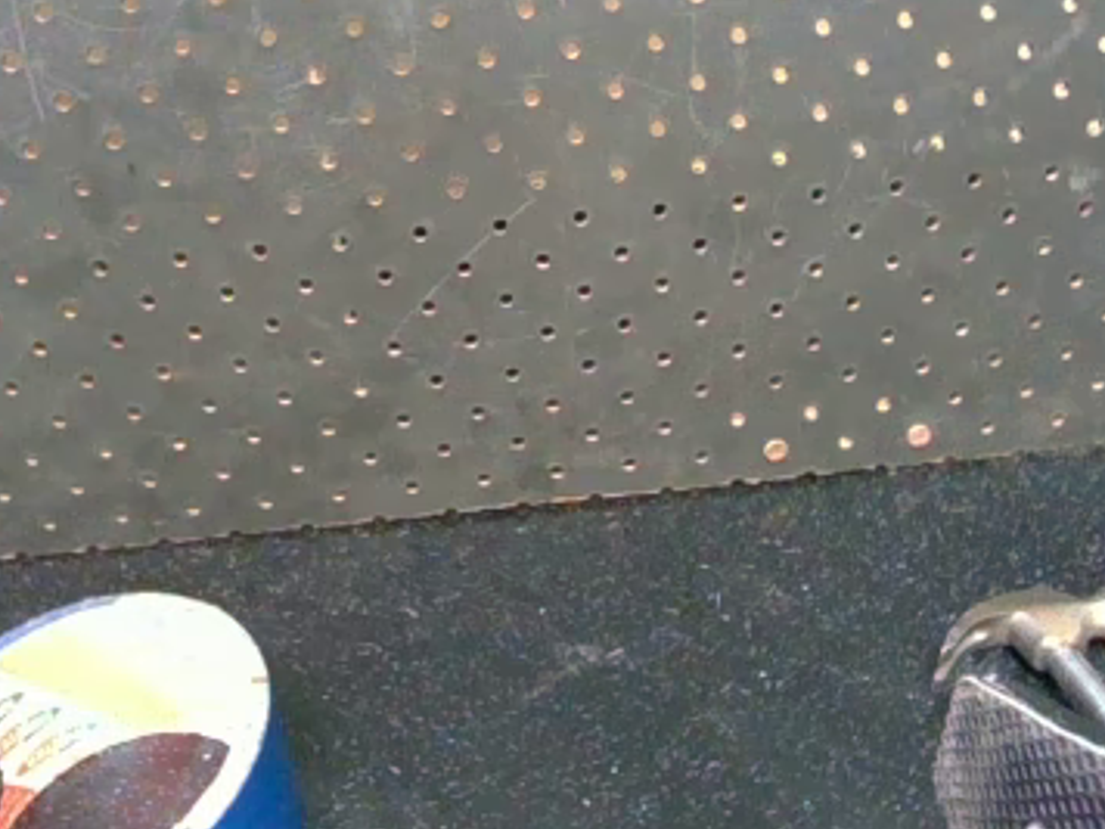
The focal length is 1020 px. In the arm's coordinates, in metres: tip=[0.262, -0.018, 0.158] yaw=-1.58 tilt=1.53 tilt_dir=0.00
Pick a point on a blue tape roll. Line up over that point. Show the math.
Blue tape roll: pixel (119, 762)
Spot straight below the gripper: below the image
Gap right in the image: about -0.110 m
Gap up in the image: about 0.112 m
Image right, in the arm's axes = (cos(yaw), sin(yaw)) = (cos(-1.58), sin(-1.58)) = (-0.009, -1.000)
Image up, in the arm's axes = (-sin(yaw), cos(yaw)) = (1.000, -0.009)
Move = gap right * image right + gap up * image up = -0.110 * (-0.009, -1.000) + 0.112 * (1.000, -0.009) = (0.113, 0.109) m
Target = tip + move = (0.262, -0.018) + (0.113, 0.109) = (0.375, 0.091) m
Distance to move = sqrt(0.113^2 + 0.109^2) = 0.157 m
Lined up to begin with (within 0.02 m)? 0.157 >= 0.02, so no
